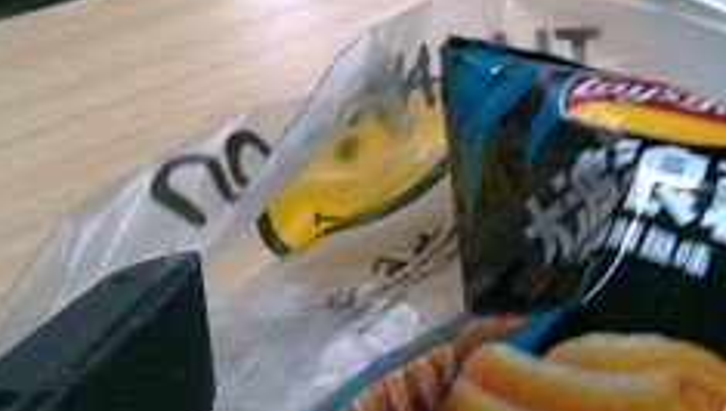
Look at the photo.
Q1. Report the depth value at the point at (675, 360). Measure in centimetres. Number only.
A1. 12.0

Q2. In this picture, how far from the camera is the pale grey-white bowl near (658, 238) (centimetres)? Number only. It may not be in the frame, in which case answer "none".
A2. none

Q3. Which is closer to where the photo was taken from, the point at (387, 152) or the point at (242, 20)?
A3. point at (387, 152)

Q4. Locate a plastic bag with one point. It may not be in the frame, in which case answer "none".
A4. (254, 193)

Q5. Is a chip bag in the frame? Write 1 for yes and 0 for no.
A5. 1

